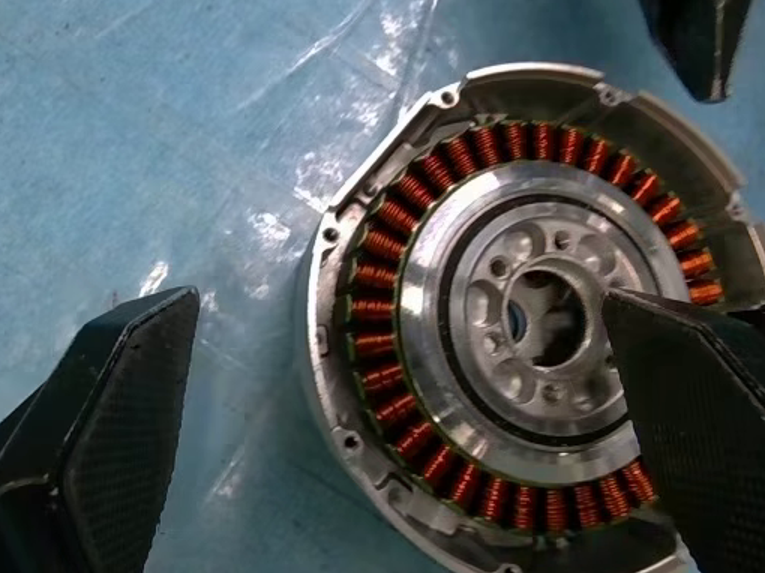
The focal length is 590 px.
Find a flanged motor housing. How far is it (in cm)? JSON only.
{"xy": [531, 188], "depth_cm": 10.8}
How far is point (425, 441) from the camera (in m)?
0.10
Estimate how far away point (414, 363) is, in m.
0.10
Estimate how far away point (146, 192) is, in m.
0.12
